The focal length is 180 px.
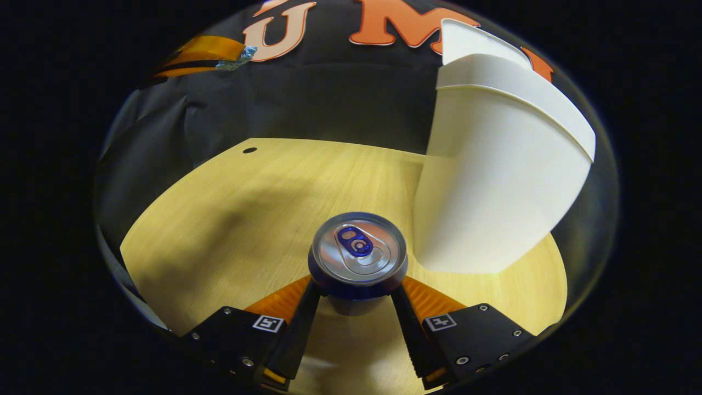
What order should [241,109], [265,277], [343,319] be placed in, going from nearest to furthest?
1. [343,319]
2. [265,277]
3. [241,109]

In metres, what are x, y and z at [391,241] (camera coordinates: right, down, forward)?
(0.023, 0.026, 0.098)

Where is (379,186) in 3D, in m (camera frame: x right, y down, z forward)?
(0.055, -0.035, 0.348)

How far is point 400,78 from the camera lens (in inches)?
12.28

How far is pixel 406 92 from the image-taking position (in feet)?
1.126

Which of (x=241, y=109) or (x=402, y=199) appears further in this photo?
(x=241, y=109)

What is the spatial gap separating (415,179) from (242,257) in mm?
375

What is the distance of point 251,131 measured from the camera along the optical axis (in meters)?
0.527

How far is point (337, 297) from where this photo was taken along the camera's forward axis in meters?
0.093

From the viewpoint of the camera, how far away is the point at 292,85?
37.6 centimetres

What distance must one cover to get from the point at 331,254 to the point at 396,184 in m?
0.294

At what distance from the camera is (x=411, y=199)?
12.57 inches

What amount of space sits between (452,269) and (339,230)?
18.4 cm

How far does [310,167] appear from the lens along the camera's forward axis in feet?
1.325

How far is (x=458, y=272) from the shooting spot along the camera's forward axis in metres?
0.190

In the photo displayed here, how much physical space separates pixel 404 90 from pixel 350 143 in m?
0.254

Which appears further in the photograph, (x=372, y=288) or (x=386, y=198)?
(x=386, y=198)

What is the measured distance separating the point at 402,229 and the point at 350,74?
1.413ft

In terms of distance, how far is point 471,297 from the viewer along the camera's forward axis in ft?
0.514

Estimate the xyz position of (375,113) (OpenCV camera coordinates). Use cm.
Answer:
(6.4, -27.2, 41.9)

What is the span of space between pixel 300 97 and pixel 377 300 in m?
0.557

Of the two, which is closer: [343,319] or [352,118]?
[343,319]

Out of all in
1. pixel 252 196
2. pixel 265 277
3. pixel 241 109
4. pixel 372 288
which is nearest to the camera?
pixel 372 288
